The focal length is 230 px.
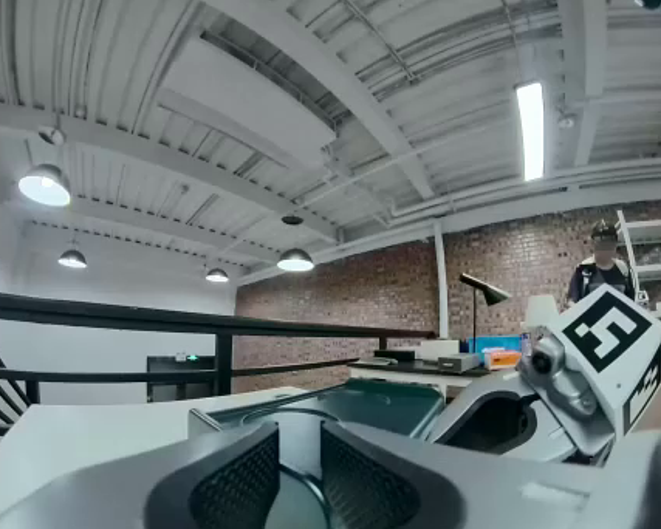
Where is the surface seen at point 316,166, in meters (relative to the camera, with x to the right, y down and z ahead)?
(-0.136, -1.086, 2.547)

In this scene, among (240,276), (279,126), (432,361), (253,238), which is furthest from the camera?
(240,276)

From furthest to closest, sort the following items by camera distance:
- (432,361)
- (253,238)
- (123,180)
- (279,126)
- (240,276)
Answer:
(240,276)
(253,238)
(123,180)
(279,126)
(432,361)

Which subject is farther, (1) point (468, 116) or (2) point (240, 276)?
(2) point (240, 276)

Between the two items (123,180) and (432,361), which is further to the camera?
(123,180)

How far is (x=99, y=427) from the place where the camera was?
8.04 inches

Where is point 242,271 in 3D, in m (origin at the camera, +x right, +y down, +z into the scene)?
(-2.373, 0.144, 6.046)

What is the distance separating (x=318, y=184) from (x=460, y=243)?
85.60 inches

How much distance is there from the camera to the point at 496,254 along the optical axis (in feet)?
9.601

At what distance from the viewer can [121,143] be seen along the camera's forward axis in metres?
1.857

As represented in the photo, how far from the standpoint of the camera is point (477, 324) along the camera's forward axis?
2.831 metres

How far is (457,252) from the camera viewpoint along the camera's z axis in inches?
126.99

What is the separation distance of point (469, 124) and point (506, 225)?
1.481 meters

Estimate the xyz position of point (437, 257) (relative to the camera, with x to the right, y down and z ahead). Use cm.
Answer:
(151.2, -12.8, 326.0)

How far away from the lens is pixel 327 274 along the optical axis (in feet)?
14.992

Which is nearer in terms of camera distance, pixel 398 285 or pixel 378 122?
pixel 378 122

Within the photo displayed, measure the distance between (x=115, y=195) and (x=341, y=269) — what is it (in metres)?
4.139

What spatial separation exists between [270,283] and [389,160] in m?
4.031

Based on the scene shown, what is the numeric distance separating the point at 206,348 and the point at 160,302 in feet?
5.529

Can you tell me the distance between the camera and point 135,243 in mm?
4292

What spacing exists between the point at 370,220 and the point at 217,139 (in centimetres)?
278.5

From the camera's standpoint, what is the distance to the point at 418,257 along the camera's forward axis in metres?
3.606

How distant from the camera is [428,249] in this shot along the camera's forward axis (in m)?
3.551
